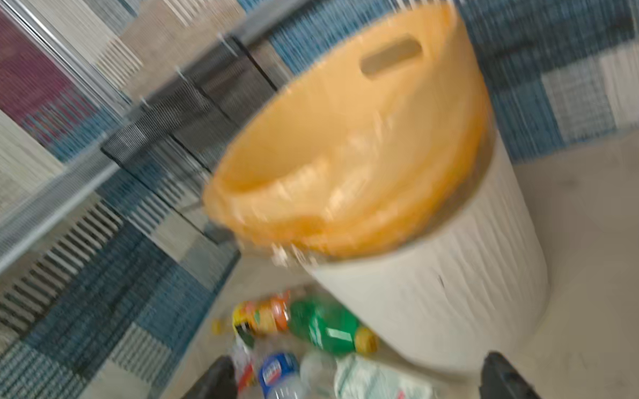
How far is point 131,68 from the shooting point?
76.4 cm

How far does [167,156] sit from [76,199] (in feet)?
0.635

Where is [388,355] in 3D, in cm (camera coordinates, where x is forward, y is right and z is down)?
(45.7, 8.8, 18.0)

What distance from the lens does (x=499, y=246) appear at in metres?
0.306

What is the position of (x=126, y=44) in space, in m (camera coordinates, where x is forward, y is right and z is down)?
(0.720, -0.366, -0.281)

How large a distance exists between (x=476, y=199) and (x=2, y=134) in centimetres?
82.3

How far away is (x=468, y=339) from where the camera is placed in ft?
1.124

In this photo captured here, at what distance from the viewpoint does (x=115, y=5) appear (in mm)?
662

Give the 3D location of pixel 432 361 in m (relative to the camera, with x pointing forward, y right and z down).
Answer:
(0.382, 0.120, 0.159)

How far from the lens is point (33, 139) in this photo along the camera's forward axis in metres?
0.742

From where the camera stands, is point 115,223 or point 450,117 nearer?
point 450,117

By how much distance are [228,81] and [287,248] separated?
44.6 cm

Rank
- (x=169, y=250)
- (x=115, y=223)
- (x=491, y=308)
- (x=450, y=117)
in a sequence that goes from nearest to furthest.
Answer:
(x=450, y=117), (x=491, y=308), (x=115, y=223), (x=169, y=250)

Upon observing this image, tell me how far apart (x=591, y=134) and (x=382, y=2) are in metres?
0.353

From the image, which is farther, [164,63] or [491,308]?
[164,63]

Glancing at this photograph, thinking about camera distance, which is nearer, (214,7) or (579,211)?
(579,211)

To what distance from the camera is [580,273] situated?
14.81 inches

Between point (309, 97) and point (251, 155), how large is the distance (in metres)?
0.107

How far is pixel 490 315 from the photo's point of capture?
331 millimetres

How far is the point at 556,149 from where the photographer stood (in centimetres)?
50.8

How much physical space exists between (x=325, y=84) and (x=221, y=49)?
0.768ft

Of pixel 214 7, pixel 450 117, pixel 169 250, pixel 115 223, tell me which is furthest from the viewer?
pixel 169 250

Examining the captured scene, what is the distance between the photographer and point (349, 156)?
225mm
